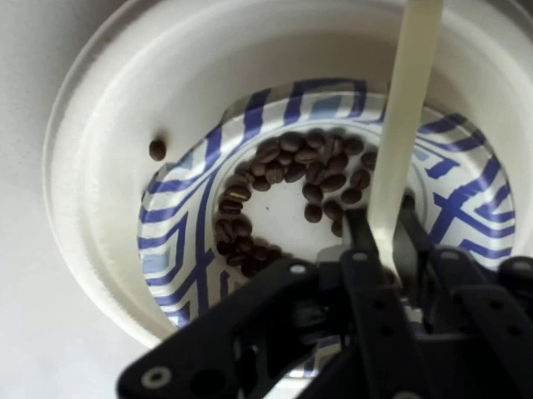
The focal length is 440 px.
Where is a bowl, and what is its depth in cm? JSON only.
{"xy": [175, 249], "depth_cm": 16.6}
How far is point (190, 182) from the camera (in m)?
0.147
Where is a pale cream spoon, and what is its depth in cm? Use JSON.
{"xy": [404, 106], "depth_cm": 13.4}
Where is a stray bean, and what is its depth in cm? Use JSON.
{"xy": [157, 149], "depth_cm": 17.0}
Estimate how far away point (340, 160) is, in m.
0.181
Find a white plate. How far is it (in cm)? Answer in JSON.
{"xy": [87, 166], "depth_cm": 15.9}
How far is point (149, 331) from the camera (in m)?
0.192
